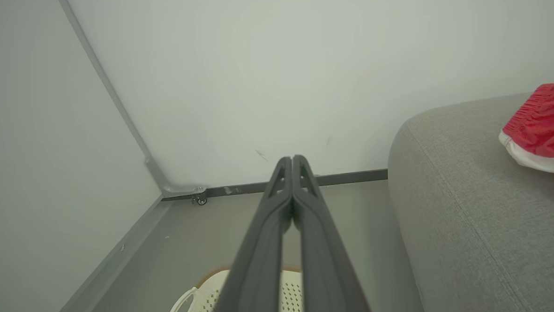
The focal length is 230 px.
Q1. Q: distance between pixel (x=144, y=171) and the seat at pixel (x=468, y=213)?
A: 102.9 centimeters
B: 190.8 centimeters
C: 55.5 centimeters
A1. A

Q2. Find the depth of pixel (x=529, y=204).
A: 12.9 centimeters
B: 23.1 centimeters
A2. B

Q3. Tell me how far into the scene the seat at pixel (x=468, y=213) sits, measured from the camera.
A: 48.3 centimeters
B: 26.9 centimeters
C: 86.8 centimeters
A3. B

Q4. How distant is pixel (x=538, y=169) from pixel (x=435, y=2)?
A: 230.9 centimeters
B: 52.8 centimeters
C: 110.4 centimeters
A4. B

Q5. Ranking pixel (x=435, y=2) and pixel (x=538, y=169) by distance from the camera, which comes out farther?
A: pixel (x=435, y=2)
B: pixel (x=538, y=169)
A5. A

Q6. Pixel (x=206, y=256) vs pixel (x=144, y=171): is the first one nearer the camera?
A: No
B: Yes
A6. B

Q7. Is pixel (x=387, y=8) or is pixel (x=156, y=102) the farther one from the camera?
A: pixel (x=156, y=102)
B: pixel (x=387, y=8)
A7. A

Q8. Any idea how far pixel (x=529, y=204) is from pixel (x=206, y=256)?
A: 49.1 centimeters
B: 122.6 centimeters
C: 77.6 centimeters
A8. C

